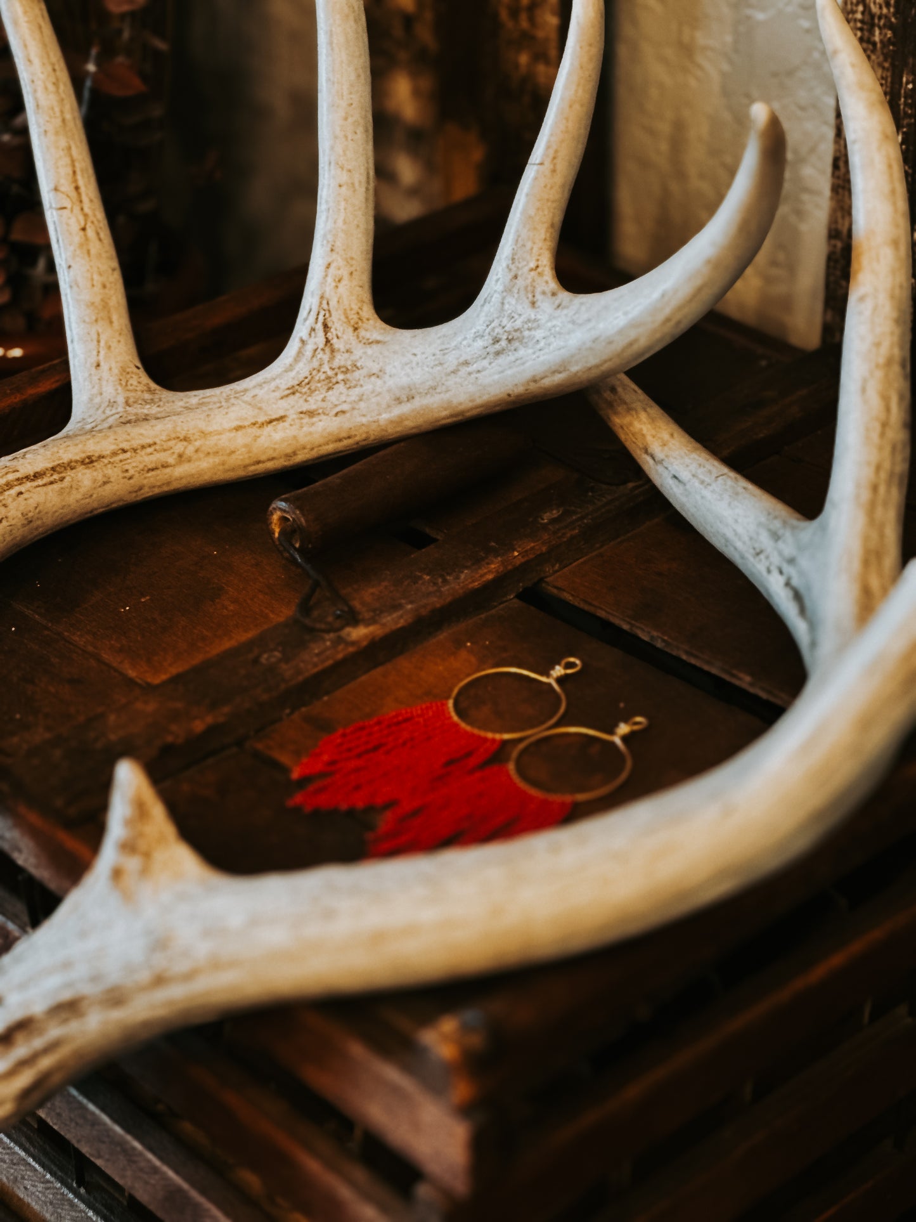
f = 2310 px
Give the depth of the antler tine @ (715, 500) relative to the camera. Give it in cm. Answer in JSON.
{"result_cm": 84.6}
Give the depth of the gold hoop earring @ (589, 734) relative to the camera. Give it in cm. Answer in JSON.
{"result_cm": 78.6}
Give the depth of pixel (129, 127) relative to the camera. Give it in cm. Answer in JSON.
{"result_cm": 111.8}
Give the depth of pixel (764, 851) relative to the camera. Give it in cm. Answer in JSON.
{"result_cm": 66.6}
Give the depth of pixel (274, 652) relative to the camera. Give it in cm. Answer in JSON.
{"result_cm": 82.1}
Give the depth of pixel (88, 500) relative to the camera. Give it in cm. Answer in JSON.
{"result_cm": 89.1}
